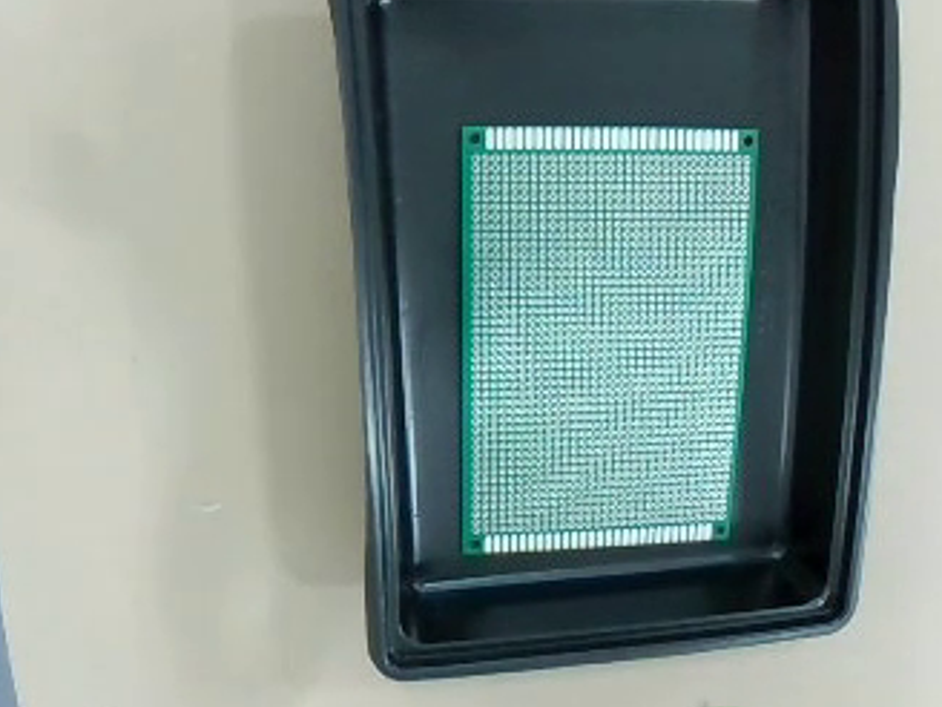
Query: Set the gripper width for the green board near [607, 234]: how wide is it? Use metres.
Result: 0.079 metres
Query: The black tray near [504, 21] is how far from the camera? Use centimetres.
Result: 24.3 centimetres
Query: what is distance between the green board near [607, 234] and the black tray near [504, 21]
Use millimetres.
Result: 61 millimetres
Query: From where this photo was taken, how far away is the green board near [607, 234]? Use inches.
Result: 10.4 inches
